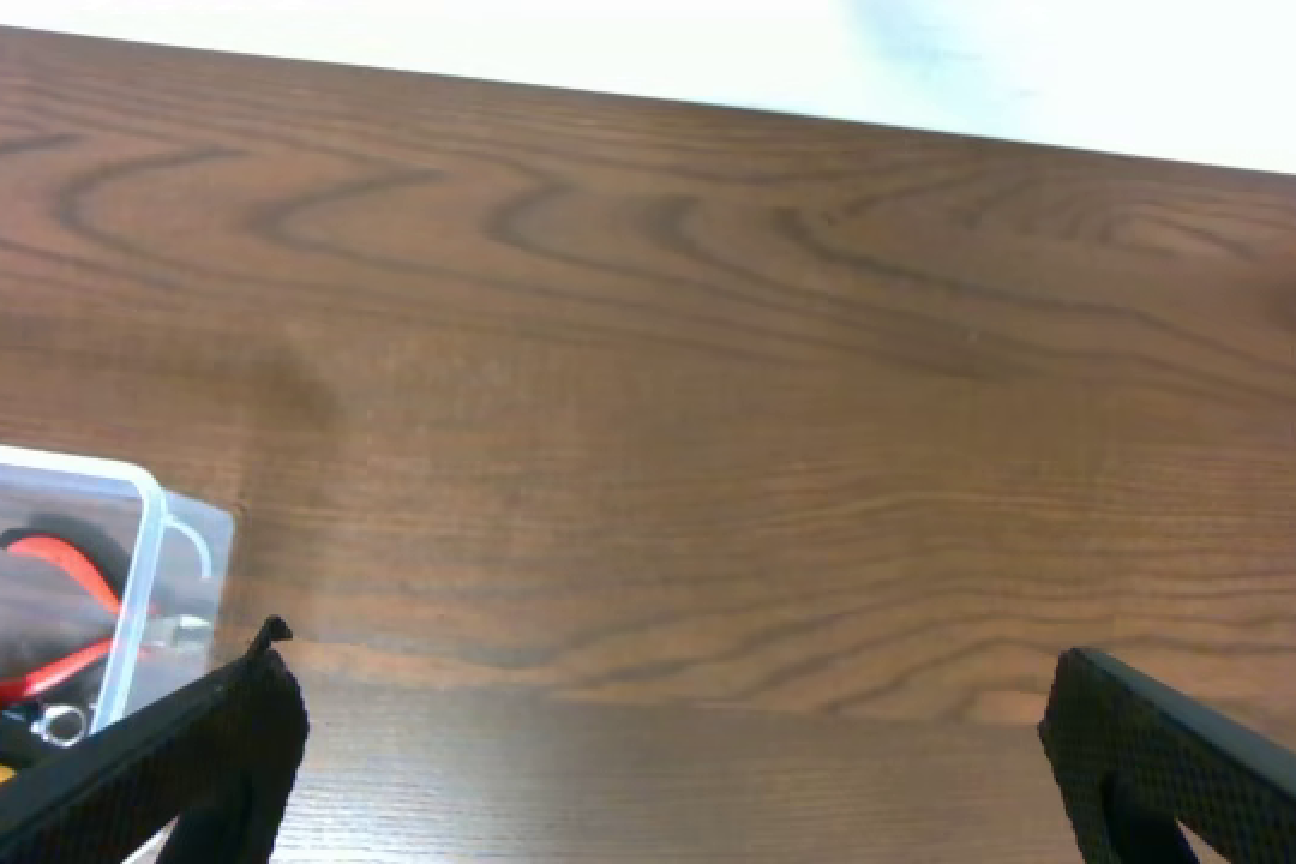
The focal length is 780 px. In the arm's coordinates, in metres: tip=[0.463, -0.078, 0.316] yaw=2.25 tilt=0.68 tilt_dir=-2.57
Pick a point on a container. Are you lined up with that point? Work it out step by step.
Container: pixel (6, 615)
Where the gripper would land if lowered straight down: (614, 646)
Error right in the image: about -0.306 m
Error up in the image: about 0.012 m
Image right, in the arm's axes = (cos(yaw), sin(yaw)) = (cos(2.25), sin(2.25)) = (-0.628, 0.778)
Image up, in the arm's axes = (-sin(yaw), cos(yaw)) = (-0.778, -0.628)
Move = error right * image right + error up * image up = -0.306 * (-0.628, 0.778) + 0.012 * (-0.778, -0.628) = (0.183, -0.246) m
Target = tip + move = (0.463, -0.078) + (0.183, -0.246) = (0.646, -0.324) m
Distance to move = sqrt(0.183^2 + (-0.246)^2) = 0.307 m
Lined up (within 0.02 m)? 0.307 >= 0.02, so no
